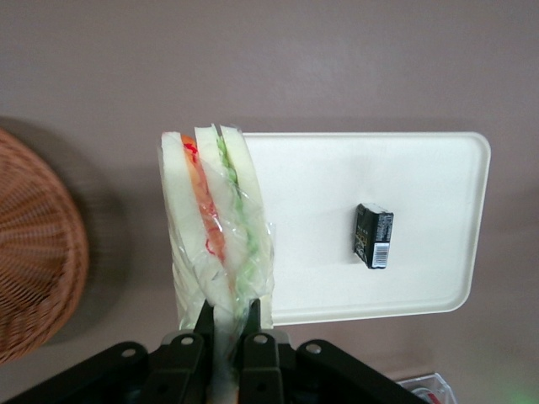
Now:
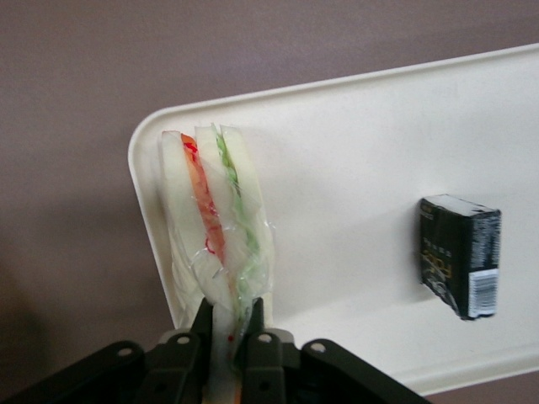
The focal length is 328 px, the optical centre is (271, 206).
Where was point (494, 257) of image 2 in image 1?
[388, 237]
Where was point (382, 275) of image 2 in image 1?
[332, 244]
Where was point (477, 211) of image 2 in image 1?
[382, 212]
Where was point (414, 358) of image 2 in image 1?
[344, 297]
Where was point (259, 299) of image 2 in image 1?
on the gripper
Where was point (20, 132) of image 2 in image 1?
[152, 132]
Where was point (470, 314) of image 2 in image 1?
[372, 265]
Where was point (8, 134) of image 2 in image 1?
[145, 132]
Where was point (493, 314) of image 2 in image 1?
[384, 267]
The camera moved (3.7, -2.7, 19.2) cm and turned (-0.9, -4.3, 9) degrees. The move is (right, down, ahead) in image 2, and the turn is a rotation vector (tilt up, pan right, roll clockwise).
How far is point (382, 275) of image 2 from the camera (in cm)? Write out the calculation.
Match in image 1: (332, 244)
Lens distortion: small
Without the rotation = (332, 244) rotated by (0.9, 4.3, -9) degrees = (363, 227)
Parallax in y = 227 - 275 = -48 px
Pixels from centre = 227 - 206 = 21 px
Depth = (focal length * move down - pixels from centre * move ahead) / parallax = (328 * (-2.7) - 21 * 19.2) / (-48) = (-885.6 - 403.2) / (-48) = -1288.8 / (-48) = 26.8 cm
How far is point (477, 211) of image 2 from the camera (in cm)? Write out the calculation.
Match in image 1: (382, 212)
Lens distortion: small
Without the rotation = (382, 212) rotated by (0.9, 4.3, -9) degrees = (409, 187)
Parallax in x = 409 - 477 = -68 px
Pixels from centre = 409 - 271 = 138 px
Depth = (focal length * move right - pixels from centre * move ahead) / parallax = (328 * 3.7 - 138 * 19.2) / (-68) = (1213.6 - 2649.6) / (-68) = -1436 / (-68) = 21.1 cm
